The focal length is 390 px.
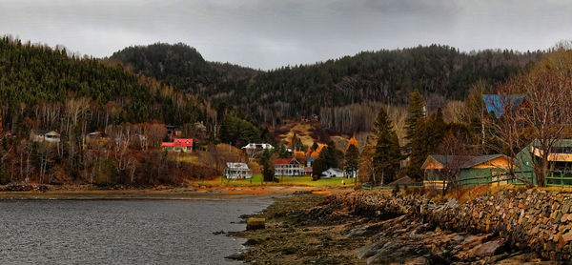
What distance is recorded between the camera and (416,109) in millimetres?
73062

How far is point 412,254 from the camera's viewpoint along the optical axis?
19328 millimetres

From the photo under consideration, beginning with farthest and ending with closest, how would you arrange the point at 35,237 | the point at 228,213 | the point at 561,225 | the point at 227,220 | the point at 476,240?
the point at 228,213
the point at 227,220
the point at 35,237
the point at 476,240
the point at 561,225

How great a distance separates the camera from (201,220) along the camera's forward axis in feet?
148

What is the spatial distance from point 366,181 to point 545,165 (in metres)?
51.8

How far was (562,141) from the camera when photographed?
31.6m

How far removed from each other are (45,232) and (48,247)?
865cm

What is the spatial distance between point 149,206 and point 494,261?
56044mm

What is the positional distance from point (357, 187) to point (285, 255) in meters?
44.5

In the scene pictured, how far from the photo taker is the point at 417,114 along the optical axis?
7206cm

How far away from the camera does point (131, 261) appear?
25.3 metres

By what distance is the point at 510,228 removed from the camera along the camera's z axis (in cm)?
1806

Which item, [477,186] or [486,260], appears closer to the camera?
[486,260]

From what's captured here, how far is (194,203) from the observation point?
222 ft

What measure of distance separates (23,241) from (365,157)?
5457 centimetres

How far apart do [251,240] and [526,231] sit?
1773 cm

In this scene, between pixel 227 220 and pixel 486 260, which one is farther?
pixel 227 220

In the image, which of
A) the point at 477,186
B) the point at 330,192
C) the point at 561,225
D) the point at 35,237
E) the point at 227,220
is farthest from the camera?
the point at 330,192

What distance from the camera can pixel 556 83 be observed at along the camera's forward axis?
23.3 m

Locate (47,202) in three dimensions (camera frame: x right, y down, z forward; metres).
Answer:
(-40.01, 11.74, 66.12)

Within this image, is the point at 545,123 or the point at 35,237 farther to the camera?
the point at 35,237

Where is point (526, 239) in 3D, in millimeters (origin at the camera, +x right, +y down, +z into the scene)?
(10179, 4535, 16688)

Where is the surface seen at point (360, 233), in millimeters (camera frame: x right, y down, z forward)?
(5431, 7299, 28641)
